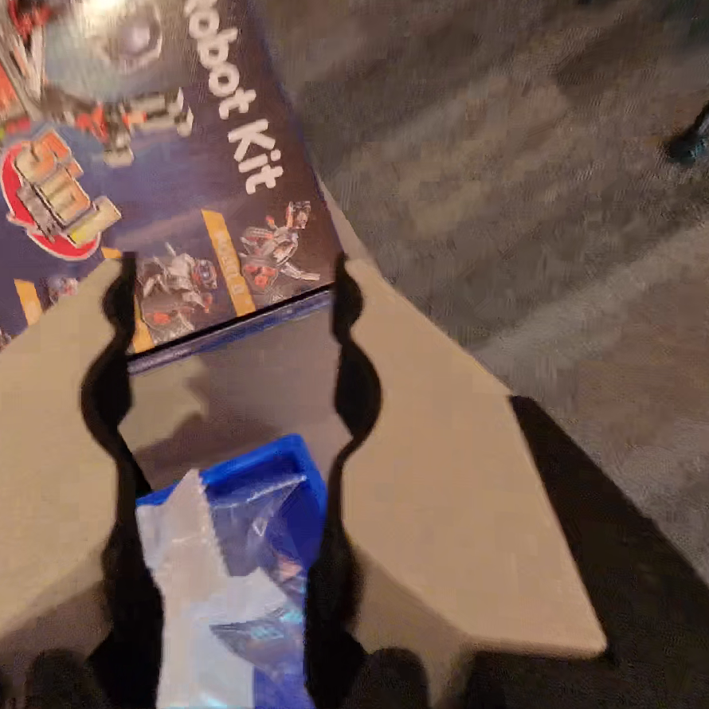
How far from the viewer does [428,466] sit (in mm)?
85

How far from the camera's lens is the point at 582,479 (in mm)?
87

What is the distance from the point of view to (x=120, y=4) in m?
0.267

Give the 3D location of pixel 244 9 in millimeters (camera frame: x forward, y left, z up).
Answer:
(272, 50, 153)

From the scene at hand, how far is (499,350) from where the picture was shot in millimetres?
1414

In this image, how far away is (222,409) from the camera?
0.326 meters

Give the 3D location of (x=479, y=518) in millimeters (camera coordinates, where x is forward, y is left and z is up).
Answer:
(80, -13, -19)

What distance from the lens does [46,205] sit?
10.34 inches

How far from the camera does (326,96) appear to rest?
1.406 meters

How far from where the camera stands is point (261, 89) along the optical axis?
27.2 centimetres

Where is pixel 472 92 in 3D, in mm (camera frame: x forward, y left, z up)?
(1424, -233, 569)

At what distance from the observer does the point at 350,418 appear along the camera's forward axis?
0.370 ft
